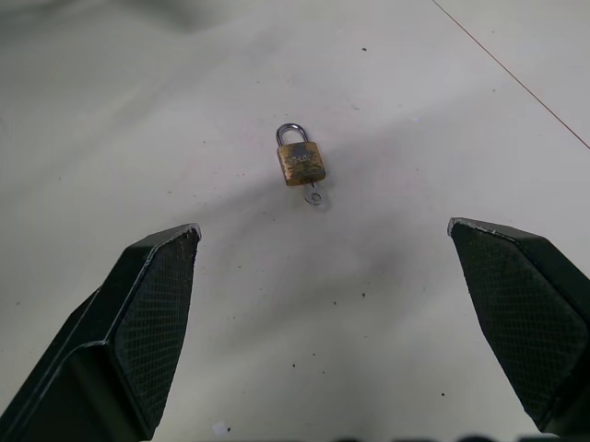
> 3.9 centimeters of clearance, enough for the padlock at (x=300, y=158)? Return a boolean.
true
